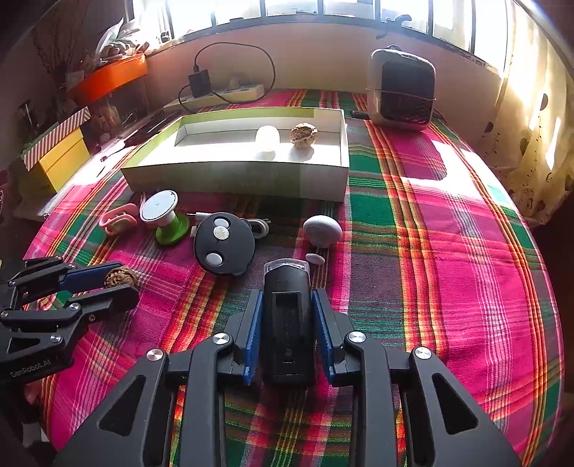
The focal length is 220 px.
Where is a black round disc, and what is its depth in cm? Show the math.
Pixel: (224, 244)
Edge pixels: (193, 241), (255, 246)
Span in pixels = sqrt((255 - 193)**2 + (246 - 241)**2) = 62 px
Real span ~ 4.1 cm
Depth = focal length * real span / span in pixels = 220 * 4.1 / 62 = 14.5 cm
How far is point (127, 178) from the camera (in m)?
0.20
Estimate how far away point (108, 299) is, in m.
0.10
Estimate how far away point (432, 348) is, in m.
0.10
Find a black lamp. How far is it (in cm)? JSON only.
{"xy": [286, 319], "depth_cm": 10.5}
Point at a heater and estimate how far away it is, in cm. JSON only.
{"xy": [401, 89], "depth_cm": 23.7}
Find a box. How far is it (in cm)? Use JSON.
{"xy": [233, 176], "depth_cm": 18.1}
